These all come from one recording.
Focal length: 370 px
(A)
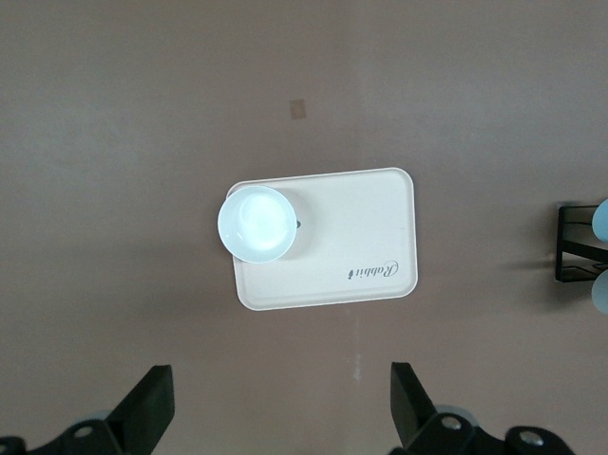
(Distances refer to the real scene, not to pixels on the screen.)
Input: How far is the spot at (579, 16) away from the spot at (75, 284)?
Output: Roughly 92.0 centimetres
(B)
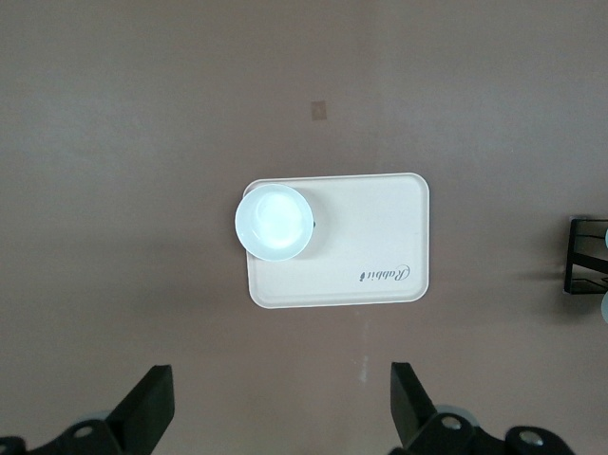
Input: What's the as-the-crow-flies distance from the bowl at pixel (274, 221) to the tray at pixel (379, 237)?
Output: Roughly 17.8 centimetres
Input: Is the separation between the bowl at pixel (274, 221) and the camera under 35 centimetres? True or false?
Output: False
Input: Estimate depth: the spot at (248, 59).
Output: Roughly 57.6 centimetres
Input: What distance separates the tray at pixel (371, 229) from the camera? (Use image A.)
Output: Roughly 61.3 centimetres
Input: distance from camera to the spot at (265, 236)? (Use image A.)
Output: Roughly 59.6 centimetres
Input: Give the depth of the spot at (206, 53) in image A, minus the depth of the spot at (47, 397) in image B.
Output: -8.9 centimetres
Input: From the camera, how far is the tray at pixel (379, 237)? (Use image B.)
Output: Roughly 61.9 centimetres
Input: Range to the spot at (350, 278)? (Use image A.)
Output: Roughly 62.5 centimetres
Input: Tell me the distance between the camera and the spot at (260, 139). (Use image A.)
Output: Roughly 58.9 centimetres
